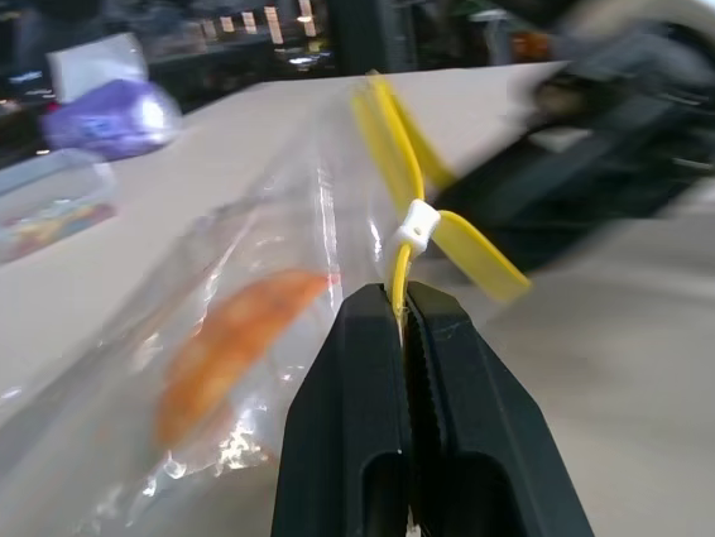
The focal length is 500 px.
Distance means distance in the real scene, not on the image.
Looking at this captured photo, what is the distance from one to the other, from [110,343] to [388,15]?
0.864m

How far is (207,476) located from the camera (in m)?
0.160

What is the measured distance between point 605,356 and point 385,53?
2.881 ft

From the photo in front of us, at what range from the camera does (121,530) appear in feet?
0.483

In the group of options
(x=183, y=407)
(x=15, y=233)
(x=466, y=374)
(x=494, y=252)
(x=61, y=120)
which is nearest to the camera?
(x=466, y=374)

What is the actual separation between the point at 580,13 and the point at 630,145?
0.058m

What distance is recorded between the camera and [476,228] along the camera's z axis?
129 mm

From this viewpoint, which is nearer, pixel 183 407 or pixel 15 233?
pixel 183 407

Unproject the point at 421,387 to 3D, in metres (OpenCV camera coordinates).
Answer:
(0.009, 0.017, 0.070)

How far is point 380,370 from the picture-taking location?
0.068 meters

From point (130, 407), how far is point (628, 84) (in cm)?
20.1

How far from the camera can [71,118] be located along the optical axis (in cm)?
53.3

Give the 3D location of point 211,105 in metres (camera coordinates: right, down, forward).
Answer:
(-0.219, -0.244, 0.737)

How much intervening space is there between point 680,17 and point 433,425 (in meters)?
0.143

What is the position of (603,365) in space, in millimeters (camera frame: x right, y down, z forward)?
(84, 34, 174)

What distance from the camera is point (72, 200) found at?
40.3 cm

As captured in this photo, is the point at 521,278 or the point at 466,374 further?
the point at 521,278

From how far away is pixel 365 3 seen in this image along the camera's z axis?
35.40 inches

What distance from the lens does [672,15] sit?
0.460 ft

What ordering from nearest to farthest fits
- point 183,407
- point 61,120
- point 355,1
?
point 183,407
point 61,120
point 355,1

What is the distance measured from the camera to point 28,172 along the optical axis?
41.3cm

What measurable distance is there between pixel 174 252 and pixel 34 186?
0.670 ft
